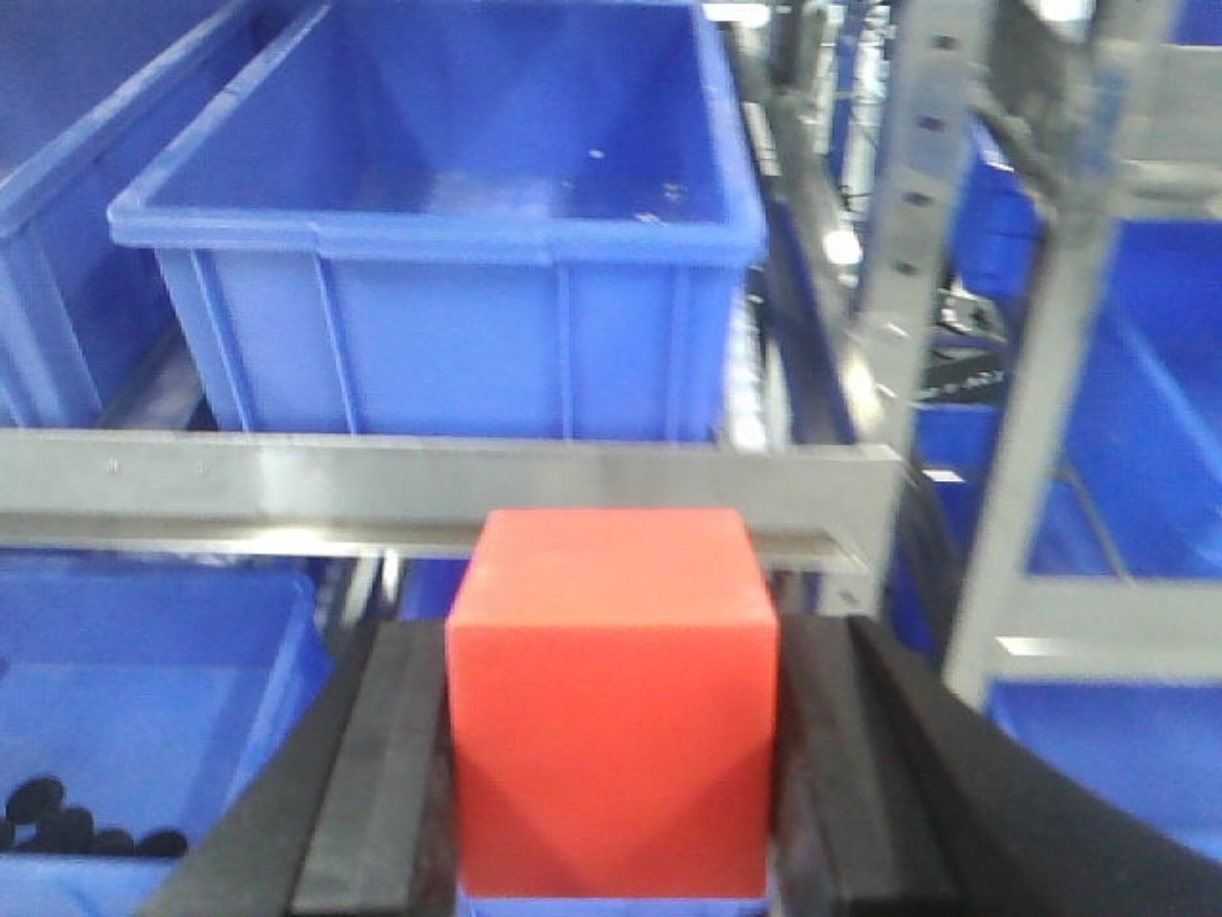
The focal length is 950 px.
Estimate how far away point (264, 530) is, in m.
0.64
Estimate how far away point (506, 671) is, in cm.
9.5
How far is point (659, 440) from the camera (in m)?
0.61
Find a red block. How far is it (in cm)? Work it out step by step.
Position in the image: (613, 631)
Endpoints: (451, 703), (774, 703)
Apparent size = 774 - 451 = 323 px
Physical size ≈ 3.3 cm
Distance = focal length × physical size / apparent size = 950 × 3.3 / 323 = 9.7 cm
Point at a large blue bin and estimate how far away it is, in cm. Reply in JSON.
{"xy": [69, 142], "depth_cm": 59.4}
